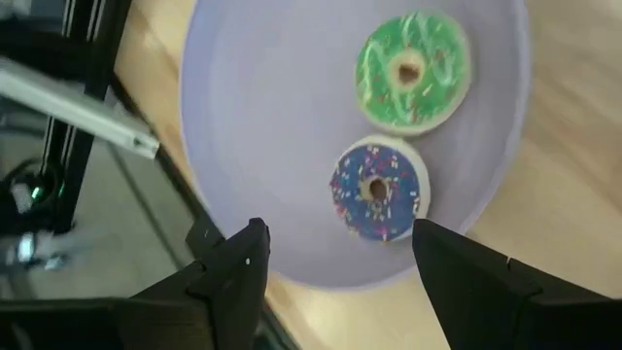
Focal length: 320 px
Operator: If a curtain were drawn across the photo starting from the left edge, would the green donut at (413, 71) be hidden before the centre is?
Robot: no
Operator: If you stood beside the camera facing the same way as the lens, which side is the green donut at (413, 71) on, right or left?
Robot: right
